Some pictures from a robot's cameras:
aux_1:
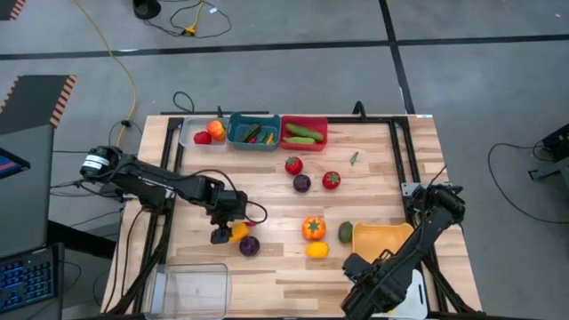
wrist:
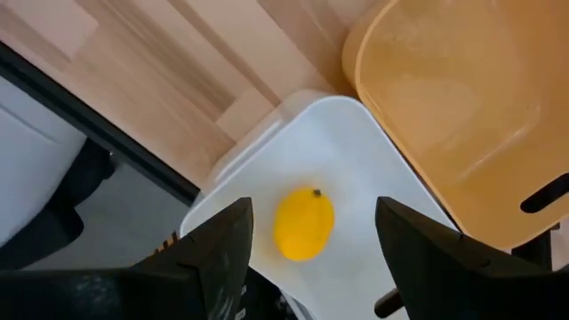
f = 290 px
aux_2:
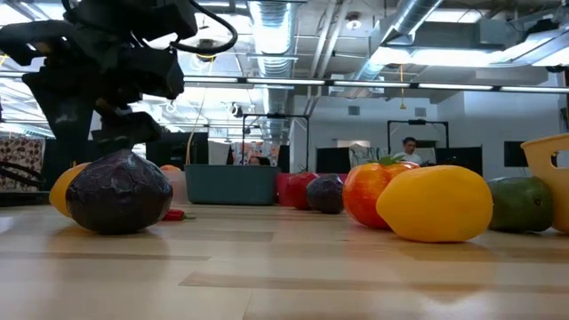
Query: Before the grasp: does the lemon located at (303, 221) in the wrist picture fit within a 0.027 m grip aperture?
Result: No.
